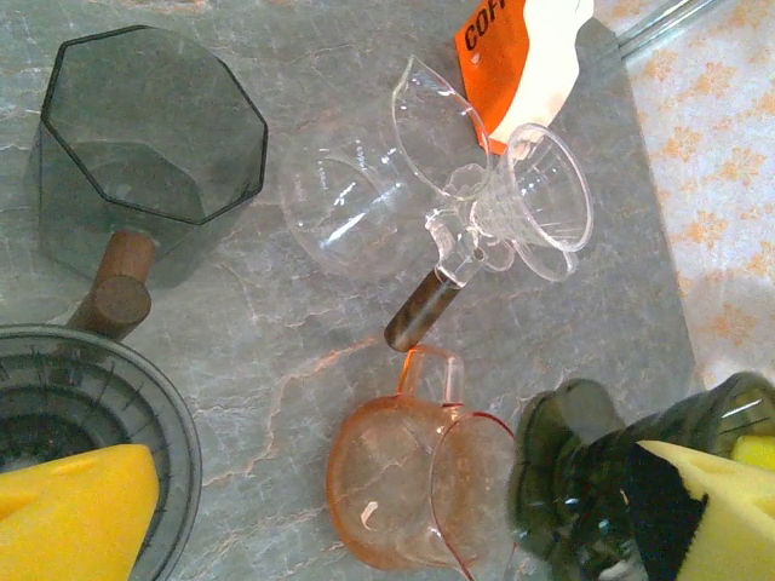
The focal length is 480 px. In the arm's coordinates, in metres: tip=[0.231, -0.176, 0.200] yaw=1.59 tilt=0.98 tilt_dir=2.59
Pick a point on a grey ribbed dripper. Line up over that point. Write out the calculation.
Grey ribbed dripper: at (85, 400)
Where the gripper would land: (208, 461)
Error right in the image ≈ -0.041 m
Error up in the image ≈ 0.023 m
Image right, in the arm's axes = (cos(yaw), sin(yaw)) = (cos(1.59), sin(1.59)) = (-0.019, 1.000)
Image up, in the arm's axes = (-sin(yaw), cos(yaw)) = (-1.000, -0.019)
Move = error right × image right + error up × image up = -0.041 × (-0.019, 1.000) + 0.023 × (-1.000, -0.019) = (-0.022, -0.041) m
Target = tip + move = (0.231, -0.176) + (-0.022, -0.041) = (0.209, -0.217) m
Distance to move = √((-0.022)² + (-0.041)²) = 0.047 m
Lined up before moving (within 0.02 m)? 0.047 ≥ 0.02, so no
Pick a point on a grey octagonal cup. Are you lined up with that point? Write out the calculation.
Grey octagonal cup: at (151, 133)
Where the gripper would land: (208, 461)
Error right in the image ≈ -0.039 m
Error up in the image ≈ 0.118 m
Image right, in the arm's axes = (cos(yaw), sin(yaw)) = (cos(1.59), sin(1.59)) = (-0.019, 1.000)
Image up, in the arm's axes = (-sin(yaw), cos(yaw)) = (-1.000, -0.019)
Move = error right × image right + error up × image up = -0.039 × (-0.019, 1.000) + 0.118 × (-1.000, -0.019) = (-0.117, -0.041) m
Target = tip + move = (0.231, -0.176) + (-0.117, -0.041) = (0.114, -0.217) m
Distance to move = √((-0.117)² + (-0.041)²) = 0.124 m
Lined up (within 0.02 m)? 0.124 ≥ 0.02, so no
